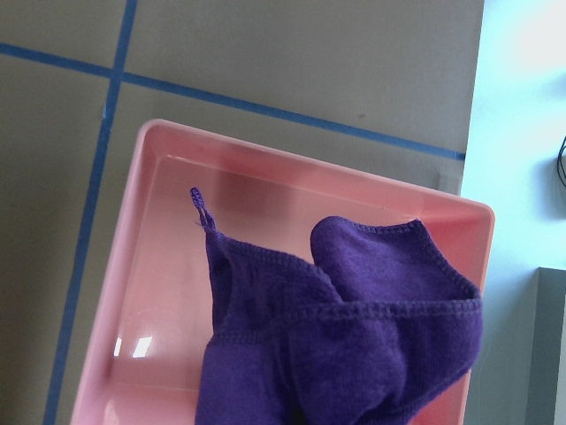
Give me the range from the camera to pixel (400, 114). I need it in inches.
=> 18.7
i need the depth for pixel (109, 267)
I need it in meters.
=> 0.291
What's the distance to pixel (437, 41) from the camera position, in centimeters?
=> 49.2
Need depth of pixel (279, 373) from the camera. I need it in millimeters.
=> 172
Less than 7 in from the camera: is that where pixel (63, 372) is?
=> Nope
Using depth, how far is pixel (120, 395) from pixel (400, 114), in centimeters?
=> 41.7
